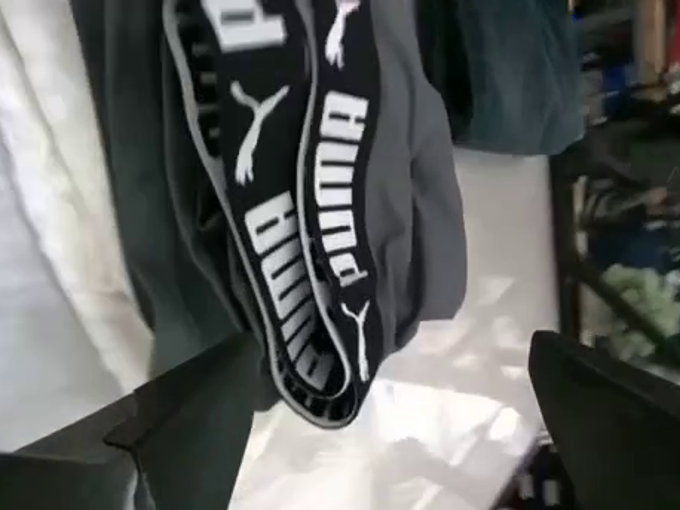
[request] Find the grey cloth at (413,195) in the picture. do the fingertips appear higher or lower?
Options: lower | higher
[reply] lower
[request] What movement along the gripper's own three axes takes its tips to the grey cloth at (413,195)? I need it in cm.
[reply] 1.8 centimetres to the right / 1.3 centimetres up / 12.3 centimetres forward
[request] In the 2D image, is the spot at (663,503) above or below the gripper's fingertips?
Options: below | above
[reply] below
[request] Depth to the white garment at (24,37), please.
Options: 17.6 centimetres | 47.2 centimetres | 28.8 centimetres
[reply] 17.6 centimetres
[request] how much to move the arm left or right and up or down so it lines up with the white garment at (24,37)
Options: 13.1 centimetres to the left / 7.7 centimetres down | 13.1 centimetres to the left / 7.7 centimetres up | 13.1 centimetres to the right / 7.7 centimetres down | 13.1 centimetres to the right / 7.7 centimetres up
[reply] 13.1 centimetres to the left / 7.7 centimetres up
